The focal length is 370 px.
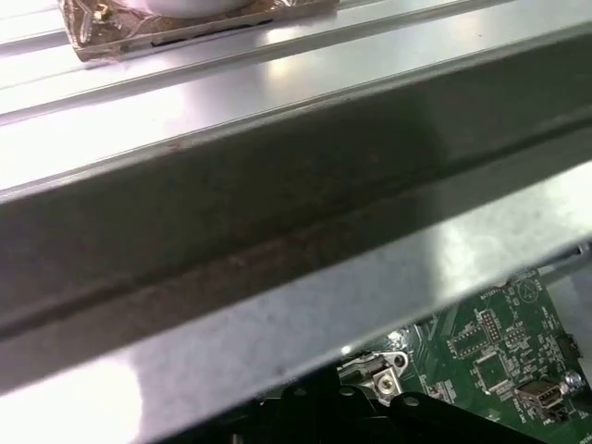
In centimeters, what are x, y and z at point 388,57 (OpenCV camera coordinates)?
(5.8, -10.6, 22.7)

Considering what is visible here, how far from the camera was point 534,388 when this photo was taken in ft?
0.610

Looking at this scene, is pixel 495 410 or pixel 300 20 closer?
pixel 495 410

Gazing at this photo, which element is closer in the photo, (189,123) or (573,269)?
(189,123)

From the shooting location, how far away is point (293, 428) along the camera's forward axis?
0.289 feet

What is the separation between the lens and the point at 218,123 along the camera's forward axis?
0.201 metres

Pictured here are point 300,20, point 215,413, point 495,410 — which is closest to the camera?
point 215,413

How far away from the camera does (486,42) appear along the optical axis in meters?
0.243

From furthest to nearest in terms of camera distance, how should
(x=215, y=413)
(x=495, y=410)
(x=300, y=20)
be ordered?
(x=300, y=20) → (x=495, y=410) → (x=215, y=413)

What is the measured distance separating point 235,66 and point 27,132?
113 millimetres

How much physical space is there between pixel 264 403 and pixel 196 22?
7.98 inches

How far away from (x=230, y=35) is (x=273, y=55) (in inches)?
1.08

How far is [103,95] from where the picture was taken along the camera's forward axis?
0.192m

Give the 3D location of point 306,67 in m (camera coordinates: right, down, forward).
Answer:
(0.007, -0.095, 0.216)

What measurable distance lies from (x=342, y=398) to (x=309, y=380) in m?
0.014

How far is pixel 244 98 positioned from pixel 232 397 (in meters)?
0.159

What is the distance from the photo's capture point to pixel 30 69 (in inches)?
7.40

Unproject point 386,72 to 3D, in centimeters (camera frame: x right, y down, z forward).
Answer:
(5.6, -9.5, 22.5)

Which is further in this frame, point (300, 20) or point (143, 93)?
point (300, 20)

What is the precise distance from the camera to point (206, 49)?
208mm

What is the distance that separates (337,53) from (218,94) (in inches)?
3.04

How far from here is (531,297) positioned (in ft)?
0.658

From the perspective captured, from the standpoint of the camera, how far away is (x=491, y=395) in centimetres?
18.7
